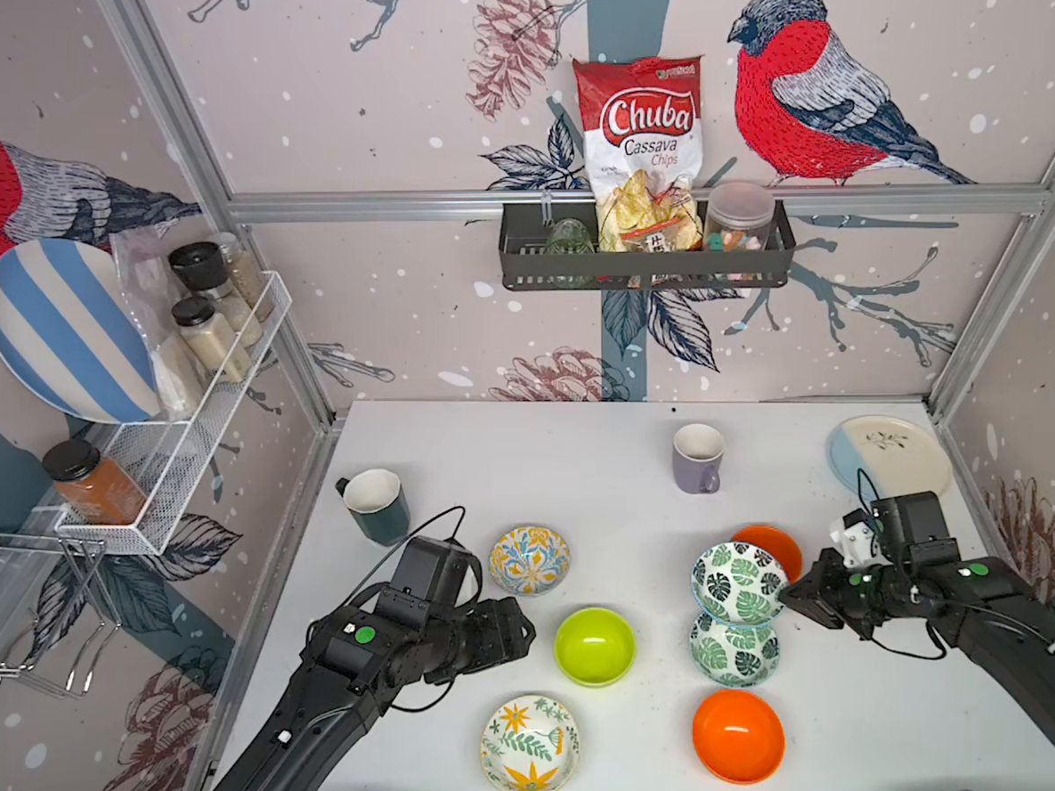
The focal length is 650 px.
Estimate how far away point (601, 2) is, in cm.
79.1
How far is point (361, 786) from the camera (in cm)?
81.6
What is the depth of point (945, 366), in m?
1.208
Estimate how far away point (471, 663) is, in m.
0.677
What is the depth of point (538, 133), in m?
0.904
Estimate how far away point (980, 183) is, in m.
0.956
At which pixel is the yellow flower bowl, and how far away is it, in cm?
(531, 746), 82.9 cm
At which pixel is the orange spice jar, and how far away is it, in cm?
(95, 488), 62.3 cm
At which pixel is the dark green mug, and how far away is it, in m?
(374, 498), 1.024 m
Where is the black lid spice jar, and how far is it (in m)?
(234, 282), 0.847 m
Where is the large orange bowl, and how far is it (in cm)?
(738, 735), 82.5 cm
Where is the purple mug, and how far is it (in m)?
(699, 447), 1.096 m
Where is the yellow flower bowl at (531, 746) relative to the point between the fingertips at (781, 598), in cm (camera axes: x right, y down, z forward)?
-31.6, 19.4, 1.6
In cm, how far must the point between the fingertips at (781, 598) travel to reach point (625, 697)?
25.4
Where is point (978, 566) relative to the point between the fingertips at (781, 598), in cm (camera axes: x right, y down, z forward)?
11.8, -7.6, -22.2
